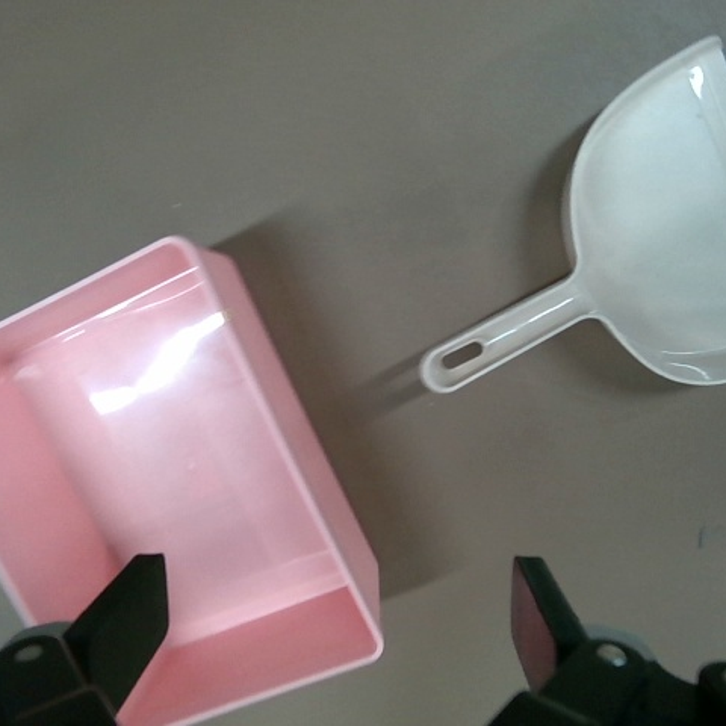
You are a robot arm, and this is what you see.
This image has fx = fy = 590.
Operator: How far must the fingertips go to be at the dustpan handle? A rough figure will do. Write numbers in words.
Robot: thirty-two centimetres
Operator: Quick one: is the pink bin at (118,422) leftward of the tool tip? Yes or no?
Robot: yes
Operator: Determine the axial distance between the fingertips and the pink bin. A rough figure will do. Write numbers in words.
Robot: thirty-three centimetres
